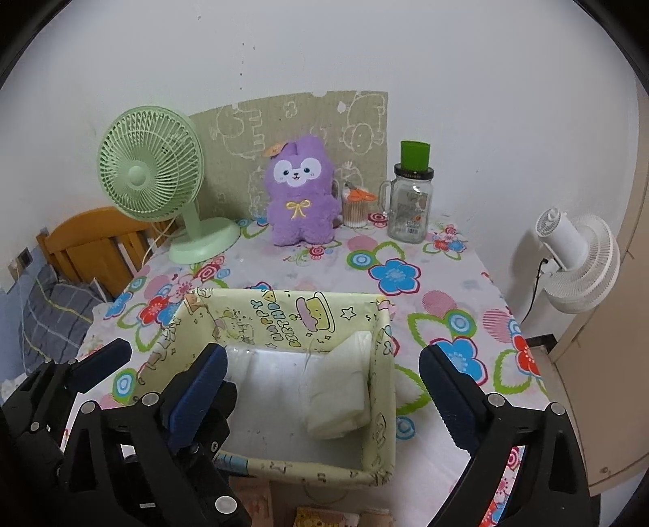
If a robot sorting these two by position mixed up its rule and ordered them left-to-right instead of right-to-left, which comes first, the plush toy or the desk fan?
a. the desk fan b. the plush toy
a. the desk fan
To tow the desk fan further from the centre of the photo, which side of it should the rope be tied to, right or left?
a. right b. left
b. left
